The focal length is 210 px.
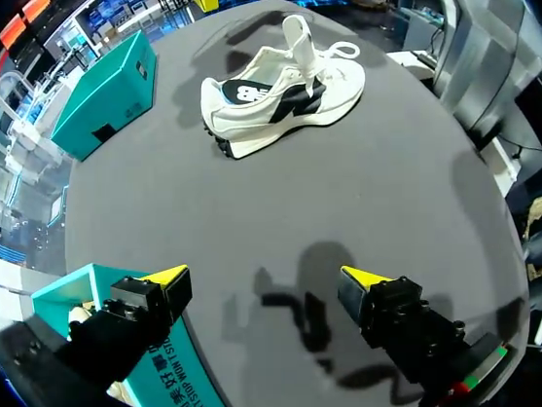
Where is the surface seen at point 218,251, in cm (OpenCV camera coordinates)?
(-7.2, 6.6, 27.1)

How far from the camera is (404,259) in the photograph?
226 mm

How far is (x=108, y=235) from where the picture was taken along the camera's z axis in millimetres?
310

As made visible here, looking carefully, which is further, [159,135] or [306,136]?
[159,135]

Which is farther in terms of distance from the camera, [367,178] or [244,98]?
[367,178]

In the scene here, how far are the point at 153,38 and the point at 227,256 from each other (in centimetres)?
116.1

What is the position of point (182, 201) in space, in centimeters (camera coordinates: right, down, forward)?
(-14.0, -0.3, 30.6)

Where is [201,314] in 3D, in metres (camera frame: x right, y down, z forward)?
(-0.095, 0.154, 0.244)

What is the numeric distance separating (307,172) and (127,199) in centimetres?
33.2

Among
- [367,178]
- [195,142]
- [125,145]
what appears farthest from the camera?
[125,145]

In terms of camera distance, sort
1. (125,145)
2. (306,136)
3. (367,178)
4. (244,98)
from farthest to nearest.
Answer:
(125,145)
(306,136)
(367,178)
(244,98)

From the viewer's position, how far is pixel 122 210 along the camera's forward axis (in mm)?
322

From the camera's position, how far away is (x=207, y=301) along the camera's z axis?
0.249 m

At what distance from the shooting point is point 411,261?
0.733 ft

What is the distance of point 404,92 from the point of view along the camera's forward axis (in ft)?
1.034

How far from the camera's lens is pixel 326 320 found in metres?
0.220

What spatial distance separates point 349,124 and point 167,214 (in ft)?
1.089

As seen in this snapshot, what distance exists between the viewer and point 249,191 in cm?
29.3

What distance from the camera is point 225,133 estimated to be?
0.270 metres

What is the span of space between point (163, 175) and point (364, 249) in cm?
34.0

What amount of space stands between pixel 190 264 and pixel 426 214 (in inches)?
13.80

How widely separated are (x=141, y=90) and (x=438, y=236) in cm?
65.2
